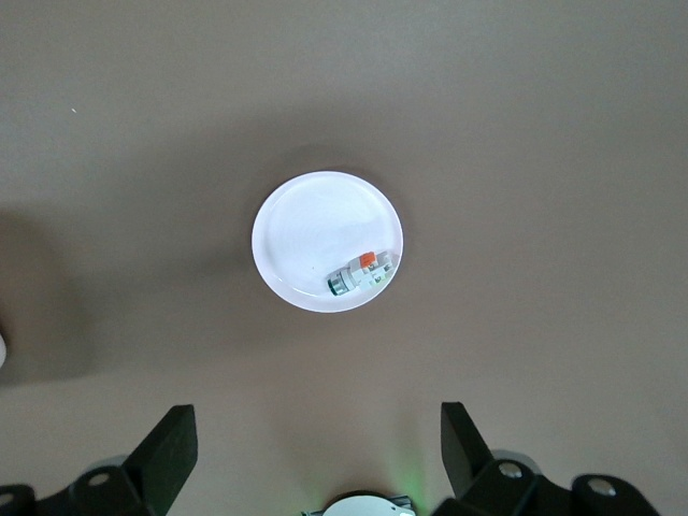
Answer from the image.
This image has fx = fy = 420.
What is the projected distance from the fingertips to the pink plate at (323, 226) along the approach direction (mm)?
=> 360
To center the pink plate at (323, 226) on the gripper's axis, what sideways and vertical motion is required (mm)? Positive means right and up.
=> -15, 60
